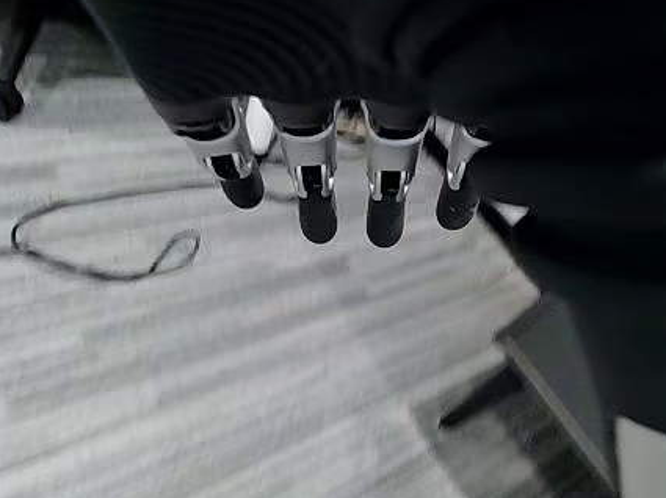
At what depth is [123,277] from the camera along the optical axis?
2.352ft

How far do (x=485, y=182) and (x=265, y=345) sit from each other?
0.67 m

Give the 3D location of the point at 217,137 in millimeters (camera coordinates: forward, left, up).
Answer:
(142, 32, 30)

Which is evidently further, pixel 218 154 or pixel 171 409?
pixel 171 409

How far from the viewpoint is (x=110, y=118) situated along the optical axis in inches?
34.95

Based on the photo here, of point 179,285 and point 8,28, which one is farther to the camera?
point 8,28

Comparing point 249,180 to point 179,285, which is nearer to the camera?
point 249,180

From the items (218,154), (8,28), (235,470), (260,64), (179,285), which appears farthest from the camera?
(8,28)

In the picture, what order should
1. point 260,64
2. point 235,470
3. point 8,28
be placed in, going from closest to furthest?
point 260,64, point 235,470, point 8,28

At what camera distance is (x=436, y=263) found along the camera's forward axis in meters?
0.93

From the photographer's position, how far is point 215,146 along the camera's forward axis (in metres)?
0.15

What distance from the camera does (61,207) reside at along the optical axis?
29.78 inches

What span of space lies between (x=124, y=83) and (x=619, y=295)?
101.9 centimetres

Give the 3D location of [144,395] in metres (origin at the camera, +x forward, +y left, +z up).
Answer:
(0.623, 0.235, -0.186)

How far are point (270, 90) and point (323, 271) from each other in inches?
29.67

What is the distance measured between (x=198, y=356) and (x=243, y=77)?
0.64m

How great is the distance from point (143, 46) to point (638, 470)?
10.0cm

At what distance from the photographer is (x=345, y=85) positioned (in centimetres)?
8.2

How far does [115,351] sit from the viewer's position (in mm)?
648

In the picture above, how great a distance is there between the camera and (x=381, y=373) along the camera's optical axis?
2.452 feet

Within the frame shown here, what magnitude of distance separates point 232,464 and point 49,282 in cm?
34.2

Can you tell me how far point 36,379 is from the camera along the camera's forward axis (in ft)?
1.96

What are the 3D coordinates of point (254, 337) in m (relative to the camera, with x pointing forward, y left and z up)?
(0.722, 0.115, -0.132)
